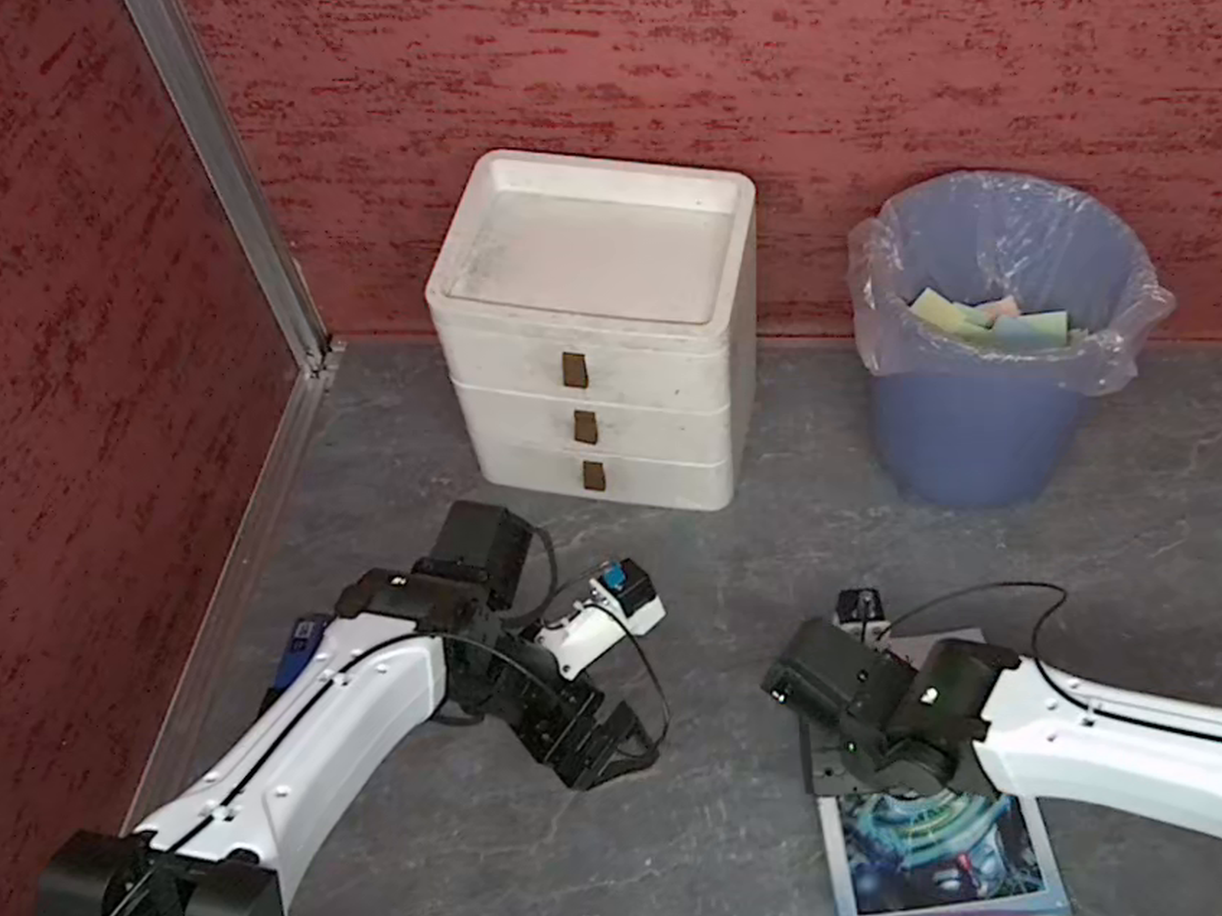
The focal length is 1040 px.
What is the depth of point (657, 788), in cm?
89.6
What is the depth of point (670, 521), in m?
1.07
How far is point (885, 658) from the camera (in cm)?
66.0
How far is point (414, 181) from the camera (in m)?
1.09
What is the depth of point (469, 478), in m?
1.10
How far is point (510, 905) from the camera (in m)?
0.83
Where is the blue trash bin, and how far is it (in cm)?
(976, 427), 98.3 cm
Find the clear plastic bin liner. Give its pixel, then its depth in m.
(974, 273), 1.063 m
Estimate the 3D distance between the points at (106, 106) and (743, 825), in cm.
81.9
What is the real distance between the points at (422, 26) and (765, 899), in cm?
82.3
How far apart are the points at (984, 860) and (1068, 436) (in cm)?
41.4
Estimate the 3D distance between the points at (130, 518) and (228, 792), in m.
0.56
